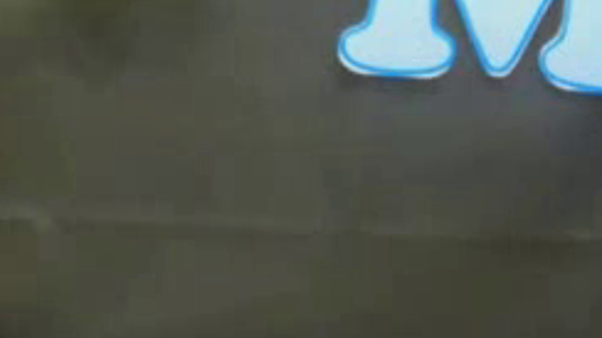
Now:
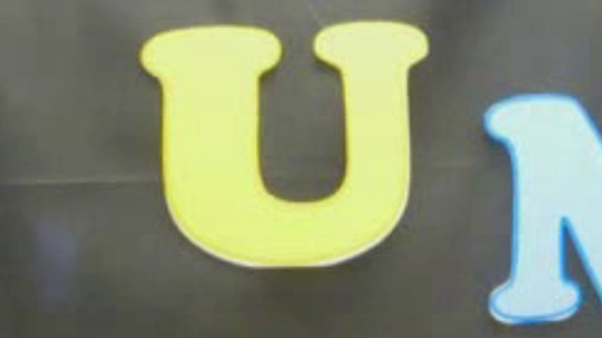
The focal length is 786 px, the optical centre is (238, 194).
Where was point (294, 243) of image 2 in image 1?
out of view
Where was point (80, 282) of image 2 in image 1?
out of view
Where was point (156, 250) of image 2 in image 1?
out of view
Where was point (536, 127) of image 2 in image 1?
out of view
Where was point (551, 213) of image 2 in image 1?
out of view
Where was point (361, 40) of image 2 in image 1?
out of view
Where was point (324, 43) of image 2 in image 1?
out of view
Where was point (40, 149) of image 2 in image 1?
out of view
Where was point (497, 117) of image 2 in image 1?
out of view
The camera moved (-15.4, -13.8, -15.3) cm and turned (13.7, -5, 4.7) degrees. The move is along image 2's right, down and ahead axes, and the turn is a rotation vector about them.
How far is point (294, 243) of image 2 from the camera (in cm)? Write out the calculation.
Same point in image 1: out of view, so can't triangulate
Estimated depth ~ 94.4 cm
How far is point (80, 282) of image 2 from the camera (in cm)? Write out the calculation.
Same point in image 1: out of view, so can't triangulate
Estimated depth ~ 95.3 cm
